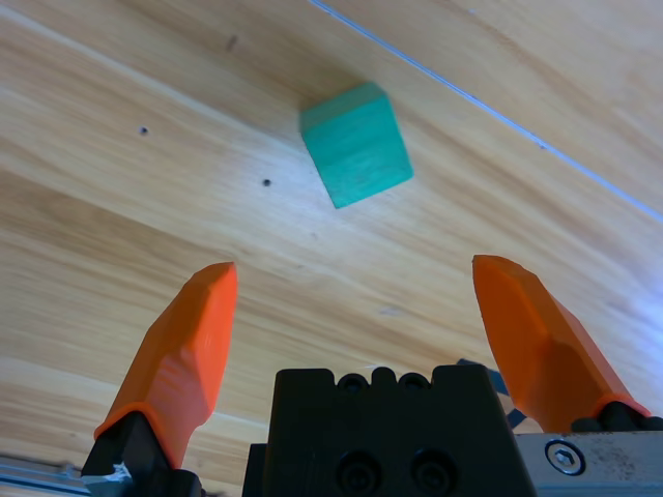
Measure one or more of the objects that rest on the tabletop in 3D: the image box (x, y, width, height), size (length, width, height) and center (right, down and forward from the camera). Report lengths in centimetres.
green block: [300, 83, 113, 125], [4.2, 3.9, 4.2], [1.1, -5.2, 19.8] cm

